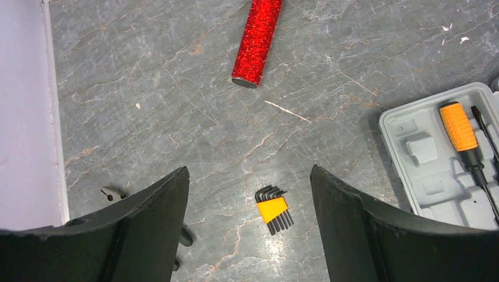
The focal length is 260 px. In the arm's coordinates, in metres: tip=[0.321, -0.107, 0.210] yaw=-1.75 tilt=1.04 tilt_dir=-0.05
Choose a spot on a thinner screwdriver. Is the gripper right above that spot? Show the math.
Thinner screwdriver: pixel (459, 133)
Going straight down, the gripper lands at: (283, 176)
Gap right in the image ≈ 0.200 m
Gap up in the image ≈ 0.046 m
Image right, in the arm's axes = (cos(yaw), sin(yaw)) = (cos(-1.75), sin(-1.75)) = (-0.178, -0.984)
Image up, in the arm's axes = (-sin(yaw), cos(yaw)) = (0.984, -0.178)
Move = gap right × image right + gap up × image up = 0.200 × (-0.178, -0.984) + 0.046 × (0.984, -0.178) = (0.010, -0.205) m
Goal = tip + move = (0.321, -0.107) + (0.010, -0.205) = (0.331, -0.312) m
Distance to move = √(0.010² + (-0.205)²) = 0.205 m
Lined up (within 0.02 m)? 0.205 ≥ 0.02, so no
